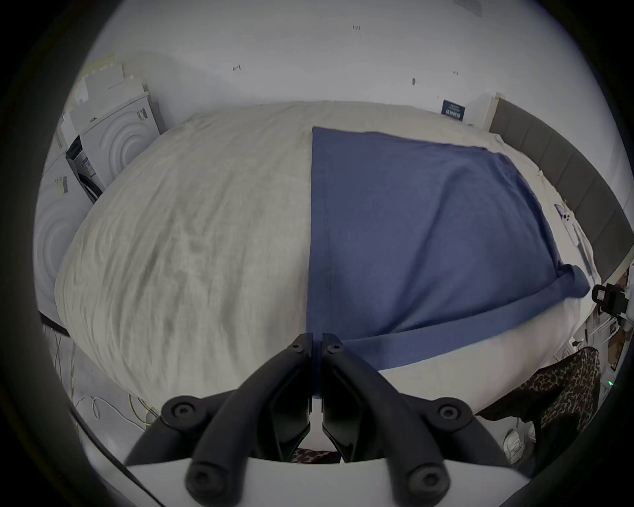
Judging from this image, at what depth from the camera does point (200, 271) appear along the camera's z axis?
18.7 cm

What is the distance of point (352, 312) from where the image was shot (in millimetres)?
159

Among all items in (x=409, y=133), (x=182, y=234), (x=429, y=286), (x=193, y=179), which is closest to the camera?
(x=429, y=286)

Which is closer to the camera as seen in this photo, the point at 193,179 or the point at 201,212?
the point at 201,212

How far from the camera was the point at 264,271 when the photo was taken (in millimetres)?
188

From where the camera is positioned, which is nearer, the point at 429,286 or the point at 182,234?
the point at 429,286

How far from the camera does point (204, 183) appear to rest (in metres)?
0.290

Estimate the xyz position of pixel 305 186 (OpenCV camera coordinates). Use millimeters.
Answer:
(-17, -101, 267)

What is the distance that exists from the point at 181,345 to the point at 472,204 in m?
0.464

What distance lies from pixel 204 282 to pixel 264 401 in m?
0.168

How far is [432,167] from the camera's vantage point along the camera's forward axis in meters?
0.299

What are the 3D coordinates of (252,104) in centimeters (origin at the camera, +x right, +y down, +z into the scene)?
(-37.9, -87.1, 81.8)

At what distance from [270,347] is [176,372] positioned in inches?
4.28

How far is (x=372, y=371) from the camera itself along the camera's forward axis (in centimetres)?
6.7

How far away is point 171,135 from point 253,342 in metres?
1.045

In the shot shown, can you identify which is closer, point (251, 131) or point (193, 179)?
point (193, 179)

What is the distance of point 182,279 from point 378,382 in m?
0.220

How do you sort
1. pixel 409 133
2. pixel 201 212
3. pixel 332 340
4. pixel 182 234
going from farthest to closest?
pixel 409 133, pixel 201 212, pixel 182 234, pixel 332 340

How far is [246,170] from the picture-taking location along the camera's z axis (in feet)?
0.991

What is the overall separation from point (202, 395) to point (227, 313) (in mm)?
87

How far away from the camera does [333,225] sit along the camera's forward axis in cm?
21.8

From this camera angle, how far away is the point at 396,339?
0.461ft

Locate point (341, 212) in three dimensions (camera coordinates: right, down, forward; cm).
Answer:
(3.1, -5.3, 23.0)
